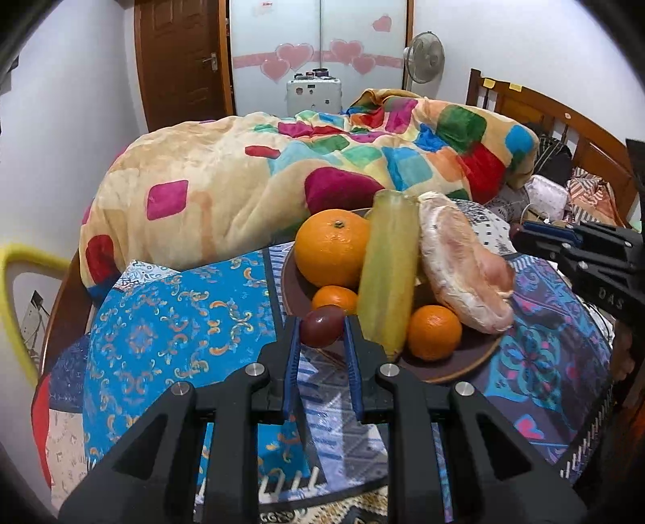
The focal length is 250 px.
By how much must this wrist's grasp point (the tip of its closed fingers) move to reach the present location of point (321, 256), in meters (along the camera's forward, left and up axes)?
(0.041, 0.001, 0.037)

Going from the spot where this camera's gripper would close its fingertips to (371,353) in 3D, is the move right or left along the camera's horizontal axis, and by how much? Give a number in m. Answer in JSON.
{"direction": "right", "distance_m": 0.019}

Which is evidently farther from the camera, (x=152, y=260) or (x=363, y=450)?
(x=152, y=260)

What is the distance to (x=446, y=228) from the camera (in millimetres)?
151

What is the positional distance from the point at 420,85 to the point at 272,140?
1.607m

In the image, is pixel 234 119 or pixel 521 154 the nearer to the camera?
pixel 521 154

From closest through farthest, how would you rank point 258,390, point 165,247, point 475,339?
point 258,390 < point 475,339 < point 165,247

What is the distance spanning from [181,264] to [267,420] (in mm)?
386

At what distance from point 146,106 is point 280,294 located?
2.693 metres

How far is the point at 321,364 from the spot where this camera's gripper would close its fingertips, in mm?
46

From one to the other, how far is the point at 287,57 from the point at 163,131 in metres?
1.434

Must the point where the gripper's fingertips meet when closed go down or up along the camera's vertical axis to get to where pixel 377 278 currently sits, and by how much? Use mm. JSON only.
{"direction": "up", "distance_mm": 24}

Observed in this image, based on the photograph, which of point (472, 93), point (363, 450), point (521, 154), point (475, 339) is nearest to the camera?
point (363, 450)

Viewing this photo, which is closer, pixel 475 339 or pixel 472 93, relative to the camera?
pixel 475 339

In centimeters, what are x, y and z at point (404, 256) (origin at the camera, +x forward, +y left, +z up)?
(14.2, -4.8, 0.2)

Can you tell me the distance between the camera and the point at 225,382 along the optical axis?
0.070 m

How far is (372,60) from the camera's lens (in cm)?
150.9

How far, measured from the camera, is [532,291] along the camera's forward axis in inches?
7.54

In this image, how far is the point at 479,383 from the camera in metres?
0.133

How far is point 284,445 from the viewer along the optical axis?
0.118m

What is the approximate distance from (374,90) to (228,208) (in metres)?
0.869

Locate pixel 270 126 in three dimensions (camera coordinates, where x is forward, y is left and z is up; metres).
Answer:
(0.724, 0.174, 0.441)

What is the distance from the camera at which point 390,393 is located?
0.225 ft

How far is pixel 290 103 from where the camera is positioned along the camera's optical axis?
54.30 inches

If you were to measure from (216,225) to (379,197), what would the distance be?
30.7 centimetres

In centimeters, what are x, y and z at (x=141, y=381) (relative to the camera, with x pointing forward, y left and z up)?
(13.9, 14.4, -9.6)

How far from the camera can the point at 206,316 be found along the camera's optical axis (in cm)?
18.7
